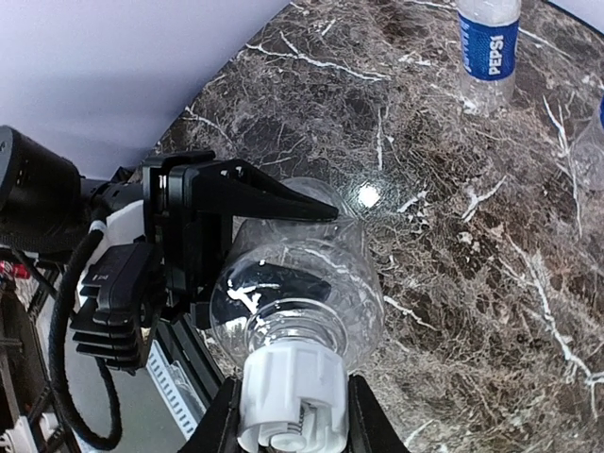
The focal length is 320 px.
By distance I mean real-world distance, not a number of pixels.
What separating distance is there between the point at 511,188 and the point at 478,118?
0.091 metres

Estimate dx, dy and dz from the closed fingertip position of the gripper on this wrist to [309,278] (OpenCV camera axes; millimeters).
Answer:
(6, -32, 29)

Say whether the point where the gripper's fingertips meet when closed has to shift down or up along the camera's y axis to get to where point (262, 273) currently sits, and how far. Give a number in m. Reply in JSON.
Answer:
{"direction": "up", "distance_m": 0.034}

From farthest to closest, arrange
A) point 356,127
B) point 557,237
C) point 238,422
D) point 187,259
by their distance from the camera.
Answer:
point 356,127 > point 557,237 > point 187,259 > point 238,422

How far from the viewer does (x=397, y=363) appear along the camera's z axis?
30.2cm

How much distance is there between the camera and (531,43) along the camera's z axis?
0.297 meters

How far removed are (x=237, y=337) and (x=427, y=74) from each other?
15.25 inches

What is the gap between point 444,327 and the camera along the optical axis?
290 millimetres

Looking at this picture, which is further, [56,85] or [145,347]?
[56,85]

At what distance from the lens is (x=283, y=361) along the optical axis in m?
0.084

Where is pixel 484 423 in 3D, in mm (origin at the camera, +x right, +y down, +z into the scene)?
(193, 197, 245)

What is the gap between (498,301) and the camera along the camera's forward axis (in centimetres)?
27.1

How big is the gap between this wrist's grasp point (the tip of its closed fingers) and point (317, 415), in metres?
0.019

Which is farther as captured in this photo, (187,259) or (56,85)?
(56,85)

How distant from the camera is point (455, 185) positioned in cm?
31.7

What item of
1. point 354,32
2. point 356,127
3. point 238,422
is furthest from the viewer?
point 354,32

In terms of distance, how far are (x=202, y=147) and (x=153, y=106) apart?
16.2 cm

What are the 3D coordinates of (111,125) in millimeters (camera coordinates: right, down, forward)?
(-336, -190, 516)

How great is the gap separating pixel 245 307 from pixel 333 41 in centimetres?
44.9

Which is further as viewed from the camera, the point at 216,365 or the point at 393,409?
the point at 216,365

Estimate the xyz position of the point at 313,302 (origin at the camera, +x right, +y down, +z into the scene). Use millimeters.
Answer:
(7, 27, 112)

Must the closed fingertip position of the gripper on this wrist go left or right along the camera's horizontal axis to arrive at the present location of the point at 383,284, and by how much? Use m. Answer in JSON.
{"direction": "right", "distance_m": 0.095}

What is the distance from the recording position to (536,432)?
0.215 meters

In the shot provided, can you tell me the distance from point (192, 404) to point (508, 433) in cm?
39.7

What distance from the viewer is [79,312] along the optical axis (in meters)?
0.092

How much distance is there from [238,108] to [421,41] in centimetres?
29.5

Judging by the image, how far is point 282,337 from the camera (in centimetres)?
9.5
